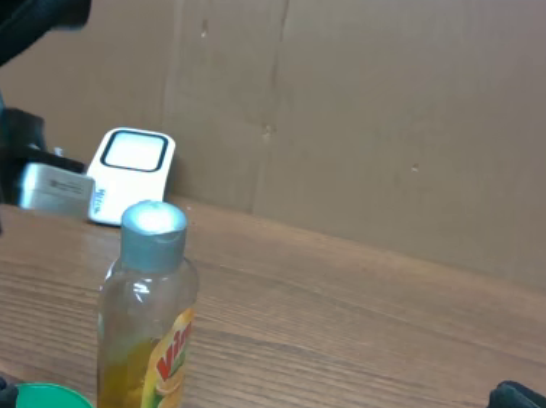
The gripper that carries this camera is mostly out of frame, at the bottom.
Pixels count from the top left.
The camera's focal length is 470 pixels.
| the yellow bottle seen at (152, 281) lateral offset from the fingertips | 5.2 centimeters left |
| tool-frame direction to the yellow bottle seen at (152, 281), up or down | down |
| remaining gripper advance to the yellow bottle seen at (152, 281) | 12.1 centimeters |
